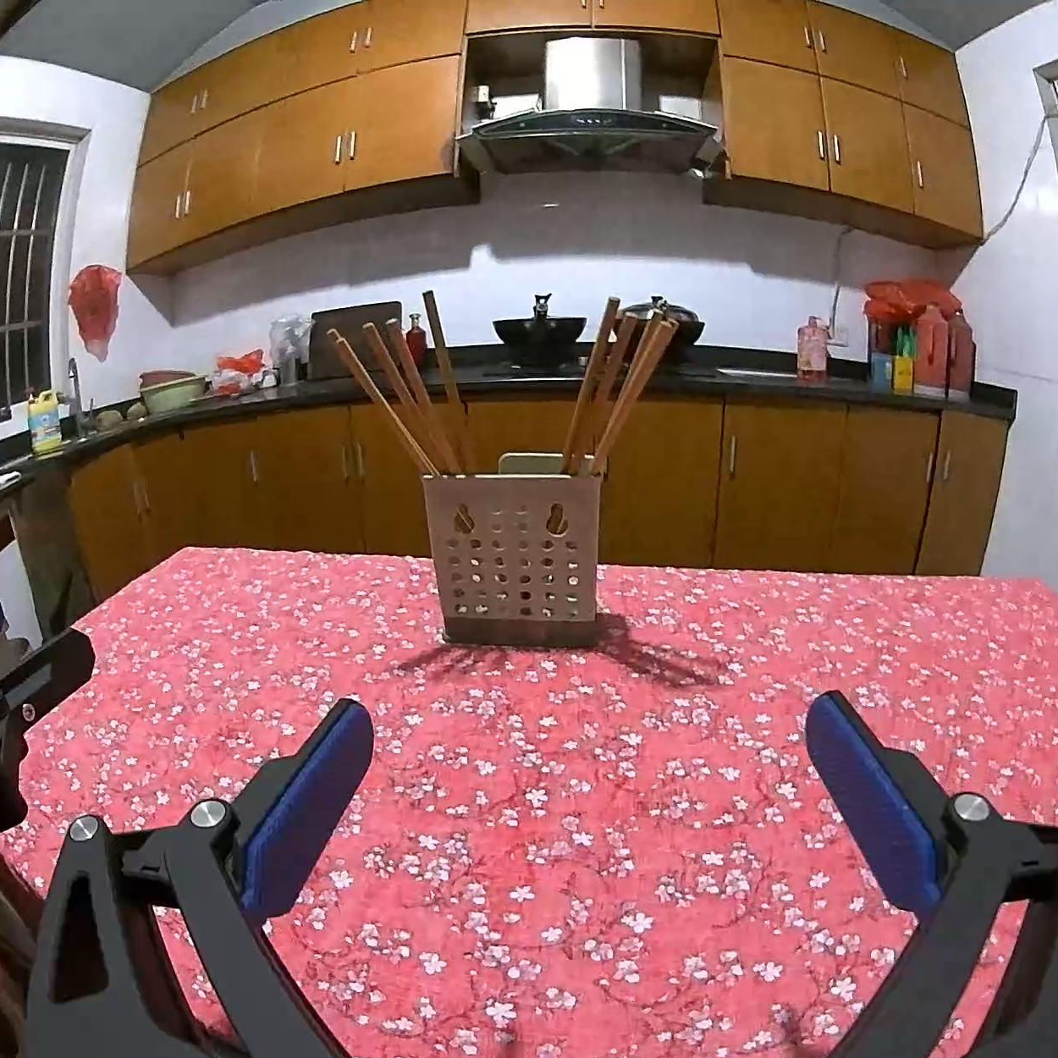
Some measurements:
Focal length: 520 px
Teleop here, how wide is the perforated beige holder so I can set the jaws? Round it.
Close to 13 cm.
Report the point-to-point distance between the perforated beige holder at (x=514, y=540) and the red cloth at (x=603, y=853). Round it.
About 23 cm.
